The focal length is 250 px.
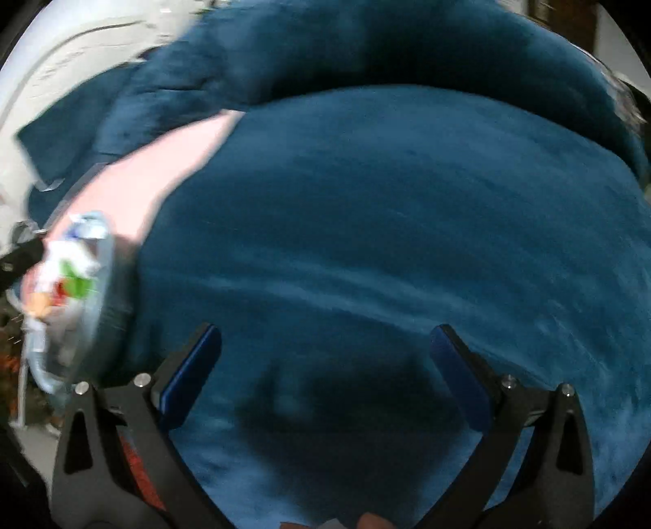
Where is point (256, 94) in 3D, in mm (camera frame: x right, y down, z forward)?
(-140, -356, 441)

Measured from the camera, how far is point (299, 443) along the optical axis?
0.477 feet

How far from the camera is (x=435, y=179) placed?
25.4 centimetres

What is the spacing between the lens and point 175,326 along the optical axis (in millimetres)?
210

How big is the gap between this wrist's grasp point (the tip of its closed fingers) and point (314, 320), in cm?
6.6

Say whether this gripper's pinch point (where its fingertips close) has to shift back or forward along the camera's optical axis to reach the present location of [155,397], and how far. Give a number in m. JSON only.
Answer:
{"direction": "back", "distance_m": 0.071}

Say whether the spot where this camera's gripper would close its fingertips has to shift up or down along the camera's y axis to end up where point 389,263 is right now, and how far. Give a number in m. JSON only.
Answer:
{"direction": "up", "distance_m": 0.033}

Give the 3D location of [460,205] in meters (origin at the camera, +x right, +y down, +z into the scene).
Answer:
(0.143, -0.056, 0.227)

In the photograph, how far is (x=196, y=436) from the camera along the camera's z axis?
0.153 metres

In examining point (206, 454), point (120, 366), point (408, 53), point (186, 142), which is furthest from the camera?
point (186, 142)

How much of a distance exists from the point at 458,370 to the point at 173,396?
0.344ft

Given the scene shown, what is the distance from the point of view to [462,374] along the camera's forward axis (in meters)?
0.078

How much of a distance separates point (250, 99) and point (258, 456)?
23.57 inches

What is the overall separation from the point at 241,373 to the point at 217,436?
0.198ft

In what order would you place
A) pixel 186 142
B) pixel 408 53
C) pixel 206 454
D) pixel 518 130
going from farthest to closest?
pixel 186 142, pixel 408 53, pixel 518 130, pixel 206 454

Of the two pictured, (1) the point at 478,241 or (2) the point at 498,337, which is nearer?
(2) the point at 498,337

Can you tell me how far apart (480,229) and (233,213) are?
0.863 ft

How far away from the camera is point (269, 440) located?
0.149 m

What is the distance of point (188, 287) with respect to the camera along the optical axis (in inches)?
9.08

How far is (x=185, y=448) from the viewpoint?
0.147 m

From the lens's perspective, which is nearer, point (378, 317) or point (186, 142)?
point (378, 317)

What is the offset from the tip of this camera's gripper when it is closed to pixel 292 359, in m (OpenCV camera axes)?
(-0.024, 0.040, 0.051)

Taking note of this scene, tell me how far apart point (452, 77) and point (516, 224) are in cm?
36.3

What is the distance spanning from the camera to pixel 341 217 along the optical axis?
239mm

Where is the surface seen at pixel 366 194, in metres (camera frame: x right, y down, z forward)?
(0.046, -0.069, 0.253)

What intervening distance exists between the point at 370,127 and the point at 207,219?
263 millimetres

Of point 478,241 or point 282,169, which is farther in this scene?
point 282,169
